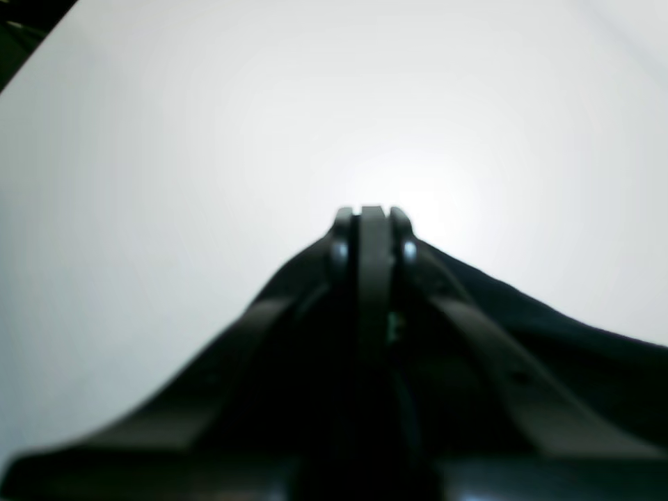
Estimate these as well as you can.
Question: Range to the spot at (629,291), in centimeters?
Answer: 17.7 cm

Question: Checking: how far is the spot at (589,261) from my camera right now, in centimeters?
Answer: 18.3 cm

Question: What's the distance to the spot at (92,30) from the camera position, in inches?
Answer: 9.8 in

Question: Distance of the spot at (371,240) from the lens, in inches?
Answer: 4.0 in

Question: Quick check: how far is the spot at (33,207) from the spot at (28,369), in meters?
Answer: 0.085 m

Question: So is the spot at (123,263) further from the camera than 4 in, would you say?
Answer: Yes

